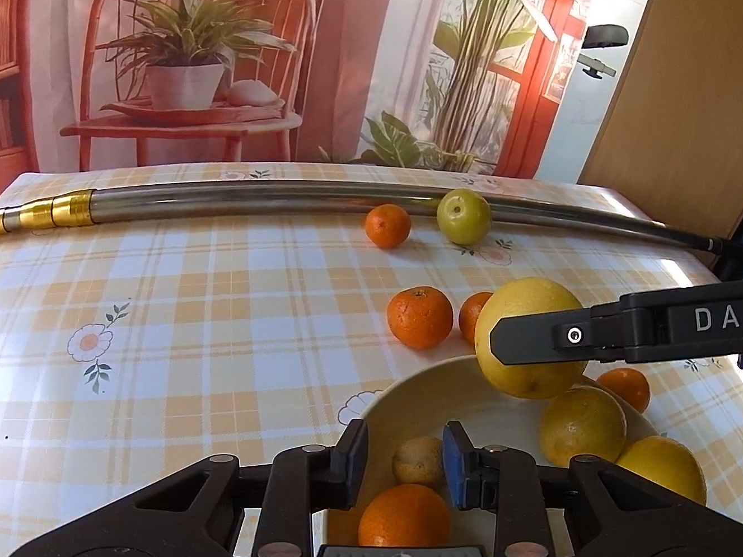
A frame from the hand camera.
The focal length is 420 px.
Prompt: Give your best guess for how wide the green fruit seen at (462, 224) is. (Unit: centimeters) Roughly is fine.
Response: 5 cm

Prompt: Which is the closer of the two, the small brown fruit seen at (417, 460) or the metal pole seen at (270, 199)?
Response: The small brown fruit

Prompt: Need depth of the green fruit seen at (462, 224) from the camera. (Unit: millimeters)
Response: 336 mm

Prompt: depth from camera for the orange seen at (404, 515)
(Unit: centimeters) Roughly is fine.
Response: 14 cm

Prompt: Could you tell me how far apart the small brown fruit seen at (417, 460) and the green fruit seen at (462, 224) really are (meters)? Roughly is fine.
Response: 0.22 m

